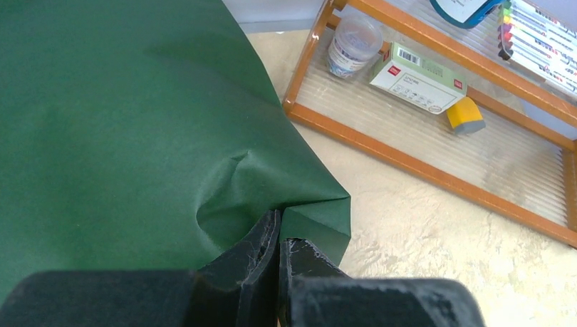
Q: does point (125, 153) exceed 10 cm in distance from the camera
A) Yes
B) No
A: A
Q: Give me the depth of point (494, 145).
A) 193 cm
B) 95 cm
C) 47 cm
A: C
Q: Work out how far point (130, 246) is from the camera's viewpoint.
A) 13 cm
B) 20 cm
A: B
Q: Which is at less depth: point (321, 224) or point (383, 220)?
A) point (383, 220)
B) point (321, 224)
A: B
